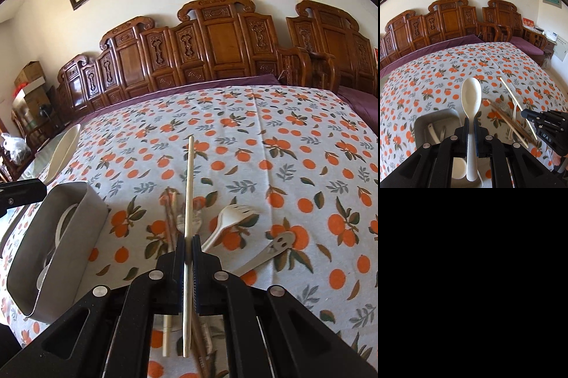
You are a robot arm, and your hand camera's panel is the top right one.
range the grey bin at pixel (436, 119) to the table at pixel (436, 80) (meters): 0.179
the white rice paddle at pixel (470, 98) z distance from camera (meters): 0.153
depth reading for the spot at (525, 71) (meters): 0.377
